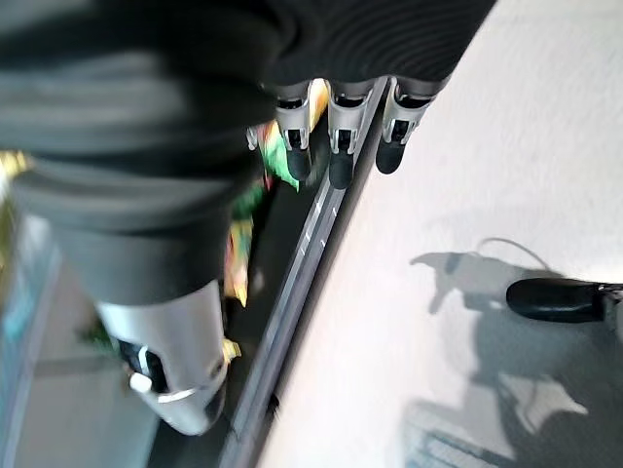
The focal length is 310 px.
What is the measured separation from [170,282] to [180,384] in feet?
0.128

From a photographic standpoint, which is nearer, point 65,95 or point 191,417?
point 65,95

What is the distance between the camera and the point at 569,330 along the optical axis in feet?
1.505

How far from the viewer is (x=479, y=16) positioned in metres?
0.065

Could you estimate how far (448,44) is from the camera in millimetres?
71

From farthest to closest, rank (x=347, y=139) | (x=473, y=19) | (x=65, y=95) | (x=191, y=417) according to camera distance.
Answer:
1. (x=347, y=139)
2. (x=191, y=417)
3. (x=473, y=19)
4. (x=65, y=95)

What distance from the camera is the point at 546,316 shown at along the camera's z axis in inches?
17.92

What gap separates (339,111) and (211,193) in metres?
0.103

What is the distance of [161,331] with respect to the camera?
0.265 feet

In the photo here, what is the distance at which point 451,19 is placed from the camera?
0.064 meters

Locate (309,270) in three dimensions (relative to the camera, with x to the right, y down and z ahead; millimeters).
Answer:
(24, 43, 602)

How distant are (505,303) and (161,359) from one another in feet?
1.871

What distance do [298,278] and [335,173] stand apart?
0.437 meters

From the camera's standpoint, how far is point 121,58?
0.043 meters

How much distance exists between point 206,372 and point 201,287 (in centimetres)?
3.3

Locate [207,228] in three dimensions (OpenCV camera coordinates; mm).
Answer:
(-20, -5, 69)

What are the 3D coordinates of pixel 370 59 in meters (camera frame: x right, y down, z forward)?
(0.017, -0.043, 0.070)

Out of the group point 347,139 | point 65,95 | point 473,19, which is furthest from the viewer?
point 347,139

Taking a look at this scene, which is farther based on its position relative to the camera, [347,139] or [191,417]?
[347,139]

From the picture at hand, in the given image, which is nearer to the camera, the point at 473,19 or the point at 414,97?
the point at 473,19

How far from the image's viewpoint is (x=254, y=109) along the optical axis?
0.191 feet

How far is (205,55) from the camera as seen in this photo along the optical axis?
47 mm
